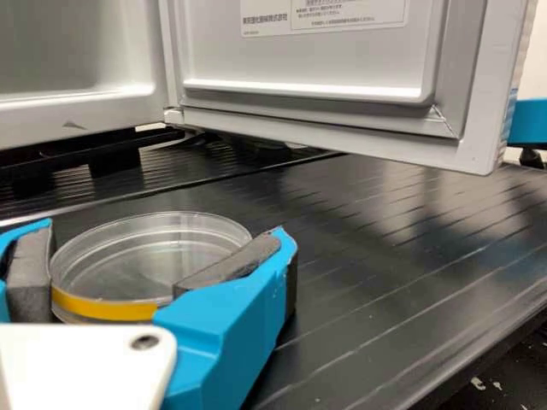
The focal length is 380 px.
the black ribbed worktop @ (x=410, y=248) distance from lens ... 23.6 cm.
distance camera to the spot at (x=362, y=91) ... 26.8 cm.
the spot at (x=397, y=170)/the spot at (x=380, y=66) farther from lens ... The spot at (x=397, y=170).
